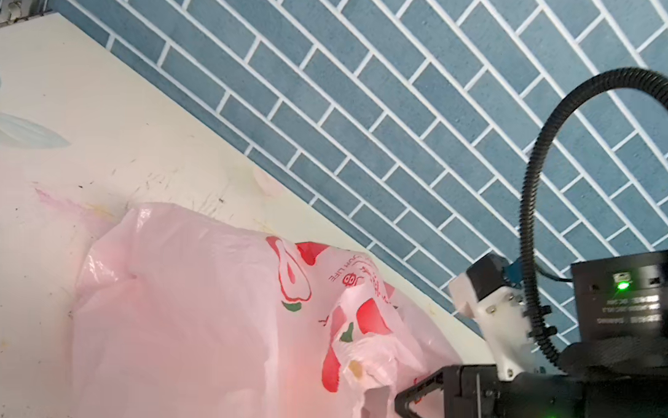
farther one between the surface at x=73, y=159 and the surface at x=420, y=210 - the surface at x=420, y=210
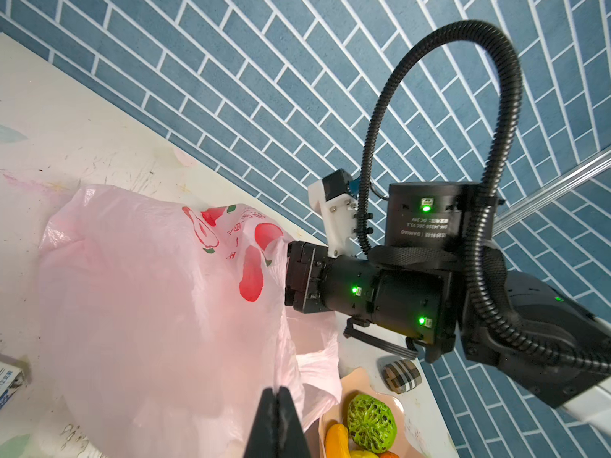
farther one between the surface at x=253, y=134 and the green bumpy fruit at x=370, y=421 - the surface at x=253, y=134
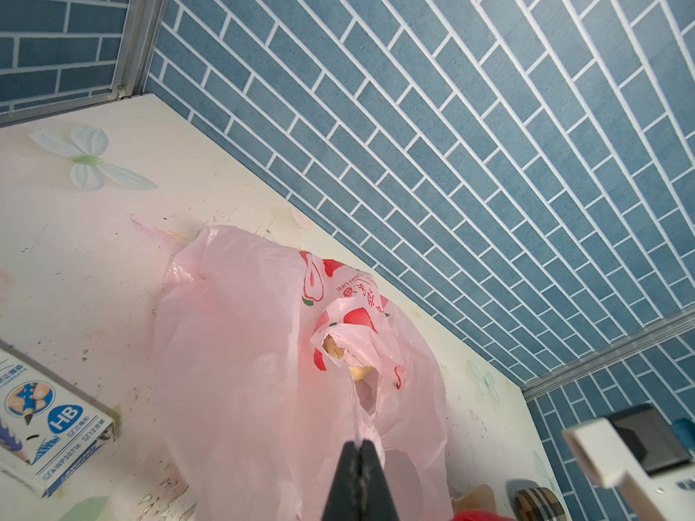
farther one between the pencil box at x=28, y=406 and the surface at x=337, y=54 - the surface at x=337, y=54
